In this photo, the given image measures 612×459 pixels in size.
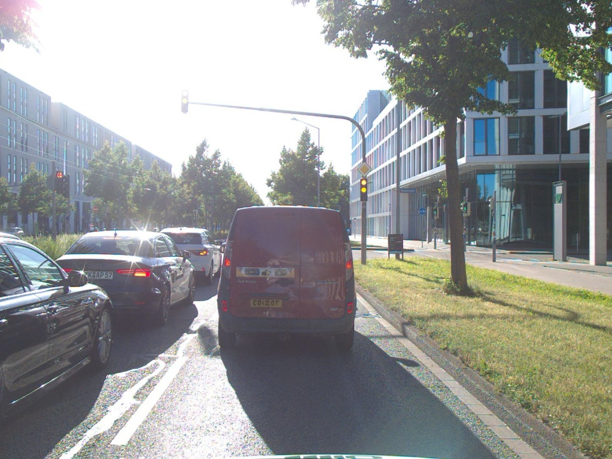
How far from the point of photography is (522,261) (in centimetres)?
3104

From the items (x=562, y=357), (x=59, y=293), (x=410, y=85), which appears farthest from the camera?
(x=410, y=85)

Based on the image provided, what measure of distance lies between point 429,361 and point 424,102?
8.00 meters

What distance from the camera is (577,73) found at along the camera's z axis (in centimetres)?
1314

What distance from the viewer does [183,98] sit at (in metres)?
23.1

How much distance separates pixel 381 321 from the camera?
418 inches

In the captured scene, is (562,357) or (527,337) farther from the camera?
(527,337)

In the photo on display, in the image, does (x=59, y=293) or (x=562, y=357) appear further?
(x=562, y=357)

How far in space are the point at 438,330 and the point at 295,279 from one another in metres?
2.41

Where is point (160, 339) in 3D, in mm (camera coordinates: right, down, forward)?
(-1994, 1441, 8450)

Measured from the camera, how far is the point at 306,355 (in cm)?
750

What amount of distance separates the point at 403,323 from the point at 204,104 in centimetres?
1579

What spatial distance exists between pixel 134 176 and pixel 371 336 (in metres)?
72.2

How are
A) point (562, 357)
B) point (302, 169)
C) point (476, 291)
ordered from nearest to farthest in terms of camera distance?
point (562, 357), point (476, 291), point (302, 169)

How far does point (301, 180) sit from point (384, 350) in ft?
194

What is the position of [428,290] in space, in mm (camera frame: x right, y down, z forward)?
(2780, 1311, 14001)

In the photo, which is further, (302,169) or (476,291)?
(302,169)

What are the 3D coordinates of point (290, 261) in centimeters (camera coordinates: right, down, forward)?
(-18, 36, 745)

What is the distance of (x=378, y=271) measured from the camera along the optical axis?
1956 centimetres

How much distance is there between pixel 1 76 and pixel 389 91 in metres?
11.6

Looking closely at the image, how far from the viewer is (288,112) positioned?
77.3 feet

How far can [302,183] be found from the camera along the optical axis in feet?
219

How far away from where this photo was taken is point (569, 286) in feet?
57.4
